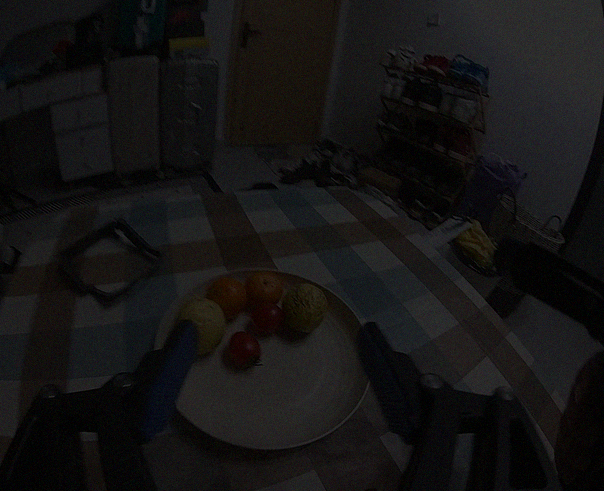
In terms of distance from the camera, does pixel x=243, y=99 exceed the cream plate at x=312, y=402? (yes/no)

yes

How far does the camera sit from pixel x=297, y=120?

About 2.332 m.

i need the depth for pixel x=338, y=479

0.160 m or so.

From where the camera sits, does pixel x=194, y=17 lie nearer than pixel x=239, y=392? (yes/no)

no

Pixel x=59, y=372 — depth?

It's about 0.168 m away.

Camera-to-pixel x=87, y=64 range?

It's about 0.912 m away.

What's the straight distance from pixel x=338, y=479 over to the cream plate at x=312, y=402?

~0.076 m

